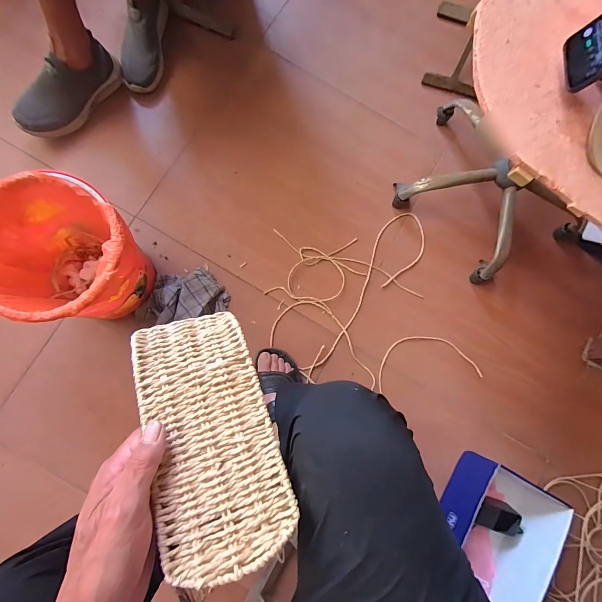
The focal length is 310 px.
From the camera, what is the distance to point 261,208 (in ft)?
2.646

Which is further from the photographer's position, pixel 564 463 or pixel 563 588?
pixel 564 463

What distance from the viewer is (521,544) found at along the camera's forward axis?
0.704 metres

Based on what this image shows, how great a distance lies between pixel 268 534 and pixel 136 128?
3.131ft

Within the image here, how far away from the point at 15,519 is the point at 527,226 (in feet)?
4.791

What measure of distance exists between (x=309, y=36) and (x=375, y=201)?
1.668ft

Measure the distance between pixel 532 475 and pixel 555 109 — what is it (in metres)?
0.804

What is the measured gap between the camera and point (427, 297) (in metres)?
0.822

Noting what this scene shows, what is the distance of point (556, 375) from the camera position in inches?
32.80

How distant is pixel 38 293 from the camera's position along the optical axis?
63.7 centimetres

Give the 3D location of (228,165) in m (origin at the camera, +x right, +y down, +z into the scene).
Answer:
(-0.191, -0.349, 0.808)

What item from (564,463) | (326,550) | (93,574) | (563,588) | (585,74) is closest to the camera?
(93,574)

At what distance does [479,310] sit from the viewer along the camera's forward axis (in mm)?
824

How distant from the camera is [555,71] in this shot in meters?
0.473

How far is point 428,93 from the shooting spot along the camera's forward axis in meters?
0.905

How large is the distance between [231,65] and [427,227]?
26.64 inches

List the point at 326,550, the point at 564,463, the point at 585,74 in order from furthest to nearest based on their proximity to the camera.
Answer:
the point at 564,463 → the point at 585,74 → the point at 326,550

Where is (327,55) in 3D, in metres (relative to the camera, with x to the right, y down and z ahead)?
(0.068, -0.678, 0.898)

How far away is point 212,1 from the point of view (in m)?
0.861

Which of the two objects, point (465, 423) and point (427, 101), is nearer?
point (465, 423)

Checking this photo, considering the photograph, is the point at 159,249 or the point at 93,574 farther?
the point at 159,249

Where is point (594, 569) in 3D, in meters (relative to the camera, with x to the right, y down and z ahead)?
(0.685, 0.633, 0.749)

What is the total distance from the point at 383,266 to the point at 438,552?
0.635m
